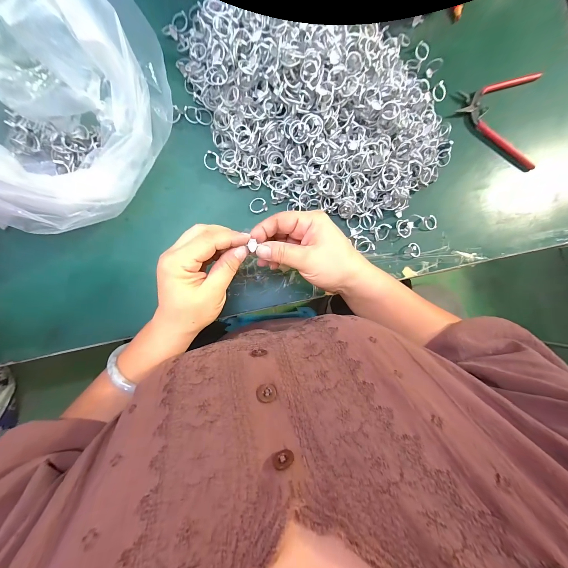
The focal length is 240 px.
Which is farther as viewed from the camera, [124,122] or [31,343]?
[31,343]

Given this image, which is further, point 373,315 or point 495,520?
point 373,315

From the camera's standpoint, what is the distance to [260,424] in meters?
0.157

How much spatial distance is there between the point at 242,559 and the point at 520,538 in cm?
12.2

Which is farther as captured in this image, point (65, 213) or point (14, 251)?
point (14, 251)

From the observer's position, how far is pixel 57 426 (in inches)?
8.14

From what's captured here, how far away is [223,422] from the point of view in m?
0.154

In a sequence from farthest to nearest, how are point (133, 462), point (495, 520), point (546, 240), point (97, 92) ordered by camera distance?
point (546, 240) > point (97, 92) > point (133, 462) > point (495, 520)

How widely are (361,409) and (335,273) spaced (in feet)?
0.380

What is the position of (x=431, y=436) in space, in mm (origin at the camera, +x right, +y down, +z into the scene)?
(85, 88, 140)

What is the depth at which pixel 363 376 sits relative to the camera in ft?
0.571

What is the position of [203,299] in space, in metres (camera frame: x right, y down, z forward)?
(-0.072, 0.014, 0.217)

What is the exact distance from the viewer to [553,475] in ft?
0.394

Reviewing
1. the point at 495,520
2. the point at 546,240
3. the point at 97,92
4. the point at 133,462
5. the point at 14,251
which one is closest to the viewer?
the point at 495,520

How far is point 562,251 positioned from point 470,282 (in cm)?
53.5

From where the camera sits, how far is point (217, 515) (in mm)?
121

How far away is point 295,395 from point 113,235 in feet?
0.938

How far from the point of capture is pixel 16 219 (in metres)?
0.213

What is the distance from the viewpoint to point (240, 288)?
0.307 m

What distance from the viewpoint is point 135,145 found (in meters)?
0.262

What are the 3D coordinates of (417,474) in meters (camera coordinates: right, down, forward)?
(0.071, 0.101, 0.129)

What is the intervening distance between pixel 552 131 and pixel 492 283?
0.944m

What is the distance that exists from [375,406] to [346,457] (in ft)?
0.115
